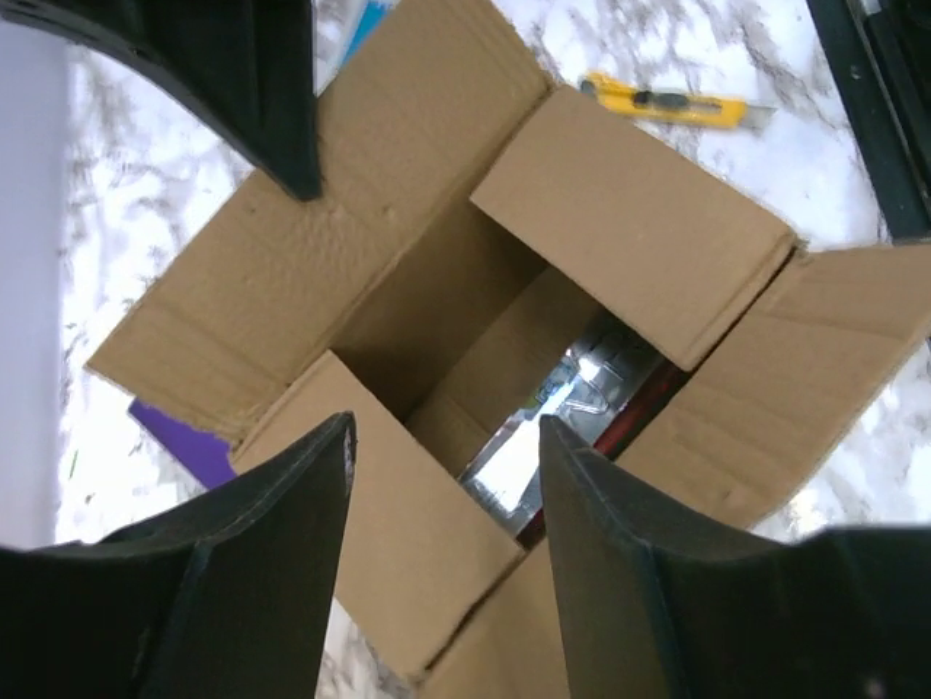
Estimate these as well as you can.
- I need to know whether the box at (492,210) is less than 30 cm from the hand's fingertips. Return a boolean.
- True
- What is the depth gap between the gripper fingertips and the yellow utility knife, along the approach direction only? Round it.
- 34 cm.
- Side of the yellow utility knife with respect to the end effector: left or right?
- Right.
